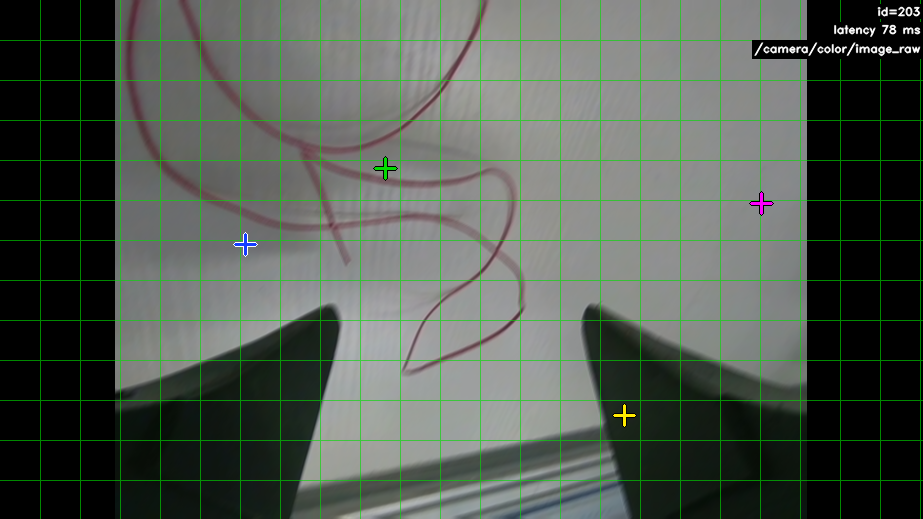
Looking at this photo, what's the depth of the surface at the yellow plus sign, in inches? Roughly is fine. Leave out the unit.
4
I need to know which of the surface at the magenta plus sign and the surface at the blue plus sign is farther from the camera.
surface at the magenta plus sign
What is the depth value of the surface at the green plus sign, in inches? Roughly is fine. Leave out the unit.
6
